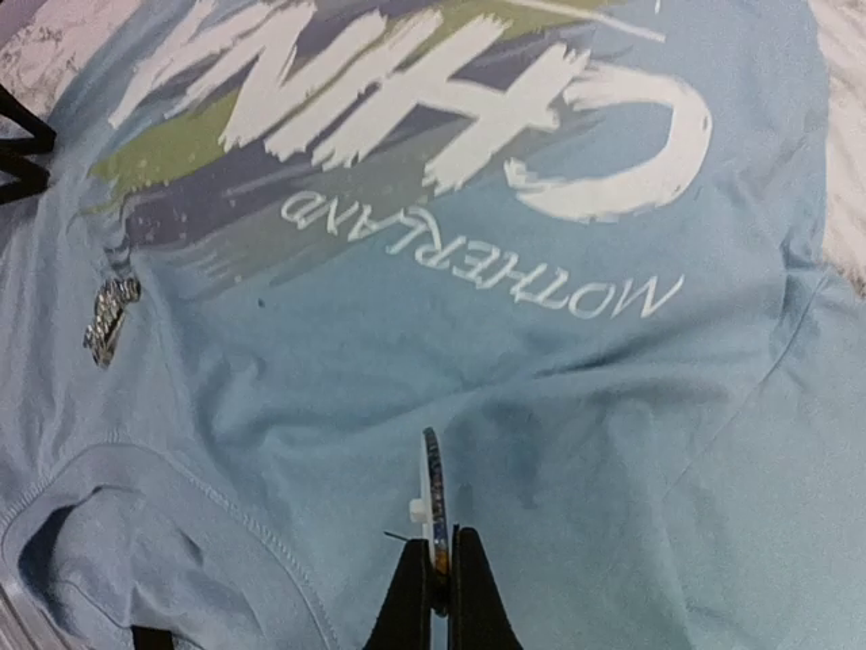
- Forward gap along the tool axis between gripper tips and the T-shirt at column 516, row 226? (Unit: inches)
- The fingertips would come level with the T-shirt at column 516, row 226 after a forward move of 4 in.
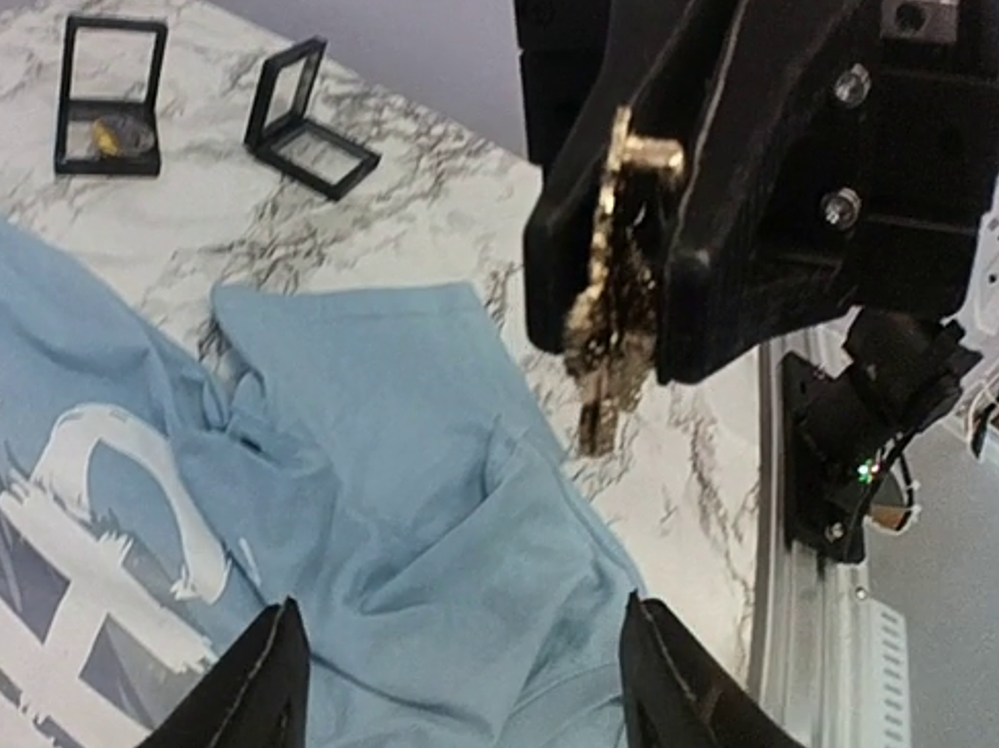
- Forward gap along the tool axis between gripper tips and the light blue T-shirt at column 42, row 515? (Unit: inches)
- The fingertips would come level with the light blue T-shirt at column 42, row 515 after a forward move of 4 in.
